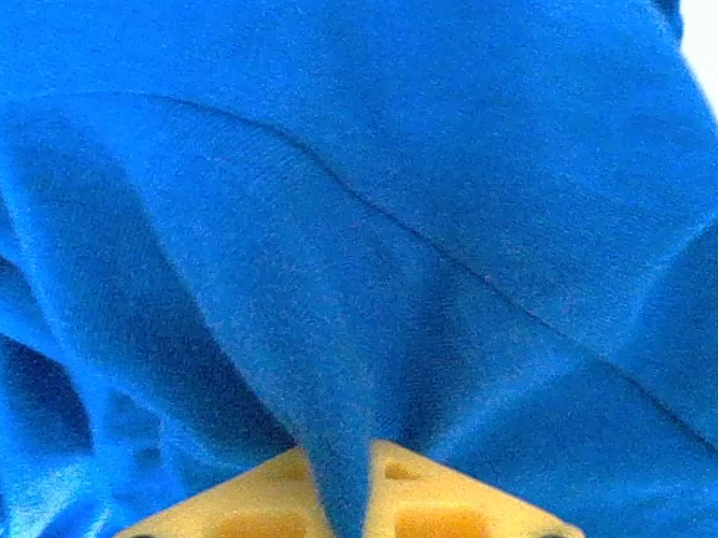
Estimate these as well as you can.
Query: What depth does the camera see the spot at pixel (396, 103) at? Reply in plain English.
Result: 9.7 cm, roughly.
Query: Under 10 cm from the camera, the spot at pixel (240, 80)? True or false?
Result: True
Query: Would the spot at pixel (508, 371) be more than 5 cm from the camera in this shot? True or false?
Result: True
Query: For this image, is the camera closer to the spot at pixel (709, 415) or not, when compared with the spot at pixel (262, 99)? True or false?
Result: False
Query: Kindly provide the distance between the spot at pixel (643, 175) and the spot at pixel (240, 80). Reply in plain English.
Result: Estimated: 7.1 cm.
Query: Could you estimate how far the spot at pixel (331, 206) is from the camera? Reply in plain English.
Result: 9.3 cm or so.
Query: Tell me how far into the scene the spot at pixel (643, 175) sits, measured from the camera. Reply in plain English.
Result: 10.3 cm or so.
